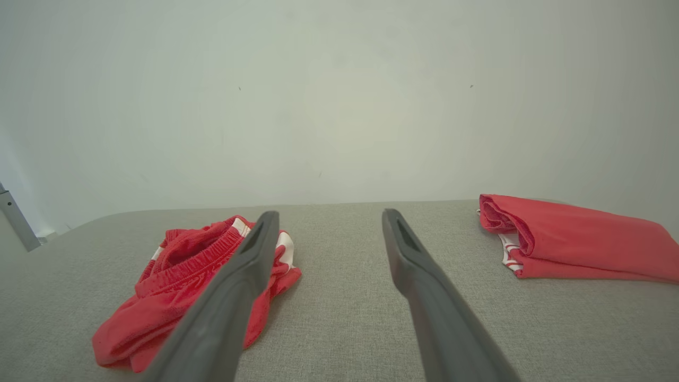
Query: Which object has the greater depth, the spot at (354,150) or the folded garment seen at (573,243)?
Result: spot at (354,150)
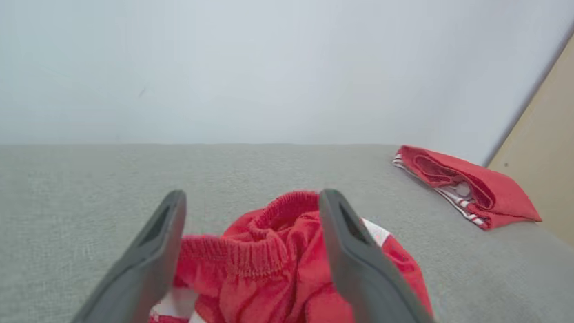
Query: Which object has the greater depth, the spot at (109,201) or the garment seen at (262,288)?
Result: spot at (109,201)
